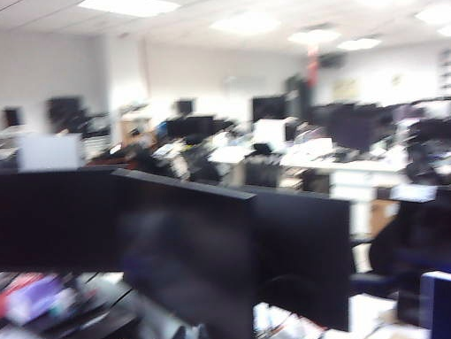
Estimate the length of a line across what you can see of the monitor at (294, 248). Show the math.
True span ≈ 30.9 cm
Opposite edges: (290, 310), (299, 193)
Apparent span = √((299 - 290)² + (310 - 193)²) = 117 px
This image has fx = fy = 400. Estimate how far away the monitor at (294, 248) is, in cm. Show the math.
Distance = focal length × true span / apparent span = 400 × 30.9 / 117 = 105.6 cm
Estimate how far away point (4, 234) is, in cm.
128.3
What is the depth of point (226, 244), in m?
0.769
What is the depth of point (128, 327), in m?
1.205
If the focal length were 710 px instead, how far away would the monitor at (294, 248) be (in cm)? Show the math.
Distance = focal length × true span / apparent span = 710 × 30.9 / 117 = 187.5 cm
